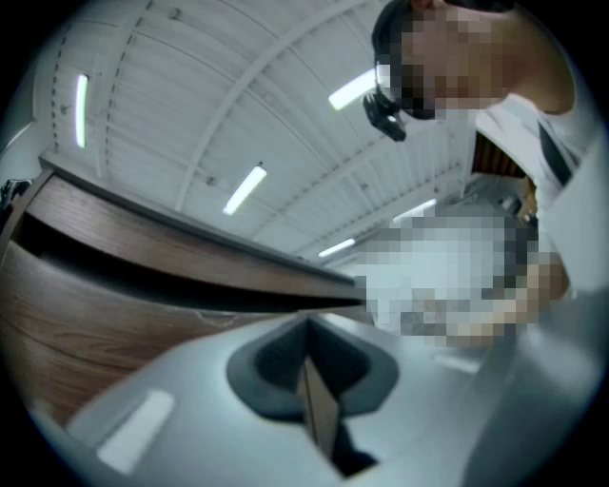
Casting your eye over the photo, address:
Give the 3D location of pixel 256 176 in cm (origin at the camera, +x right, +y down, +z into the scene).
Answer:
(-68.3, -97.5, 189.5)

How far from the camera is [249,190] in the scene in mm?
2083

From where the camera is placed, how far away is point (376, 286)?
405.6 cm

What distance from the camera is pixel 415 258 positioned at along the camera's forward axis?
351.6 cm

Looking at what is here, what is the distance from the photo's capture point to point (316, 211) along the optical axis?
3.21 metres

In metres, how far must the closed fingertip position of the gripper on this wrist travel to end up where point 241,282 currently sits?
0.10

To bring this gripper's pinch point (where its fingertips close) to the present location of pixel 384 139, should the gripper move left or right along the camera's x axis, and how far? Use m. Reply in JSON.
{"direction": "right", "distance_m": 1.260}

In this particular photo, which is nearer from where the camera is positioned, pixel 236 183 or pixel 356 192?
pixel 236 183

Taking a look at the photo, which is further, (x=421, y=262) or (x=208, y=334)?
(x=421, y=262)

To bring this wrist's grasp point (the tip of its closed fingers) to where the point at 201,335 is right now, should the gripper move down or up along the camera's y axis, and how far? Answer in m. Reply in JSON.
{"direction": "down", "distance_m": 0.032}

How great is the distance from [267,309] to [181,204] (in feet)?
10.50

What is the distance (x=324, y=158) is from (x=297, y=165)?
0.46m

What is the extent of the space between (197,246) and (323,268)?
24.1 cm

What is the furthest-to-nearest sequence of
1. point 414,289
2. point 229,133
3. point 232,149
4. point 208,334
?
point 414,289 > point 232,149 > point 229,133 > point 208,334

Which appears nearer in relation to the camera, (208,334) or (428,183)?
(208,334)

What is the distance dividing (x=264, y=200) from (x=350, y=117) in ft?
6.79

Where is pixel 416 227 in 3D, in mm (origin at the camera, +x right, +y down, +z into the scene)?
(3318, -476, 3575)

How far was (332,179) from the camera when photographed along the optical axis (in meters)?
2.27

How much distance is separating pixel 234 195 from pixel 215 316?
241.2 centimetres

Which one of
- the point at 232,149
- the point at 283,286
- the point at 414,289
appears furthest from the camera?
the point at 414,289

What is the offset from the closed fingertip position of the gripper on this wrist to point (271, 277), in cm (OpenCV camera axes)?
(-5.4, -0.6, 8.8)

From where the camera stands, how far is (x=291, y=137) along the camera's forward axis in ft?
5.78

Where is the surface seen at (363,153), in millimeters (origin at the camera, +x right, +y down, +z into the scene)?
(953, -1459, 1985)

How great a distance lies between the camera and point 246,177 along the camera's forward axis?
6.192 ft

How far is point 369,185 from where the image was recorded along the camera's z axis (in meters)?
2.68

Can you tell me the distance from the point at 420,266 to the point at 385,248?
3.873 ft

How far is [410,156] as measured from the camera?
206.4 centimetres
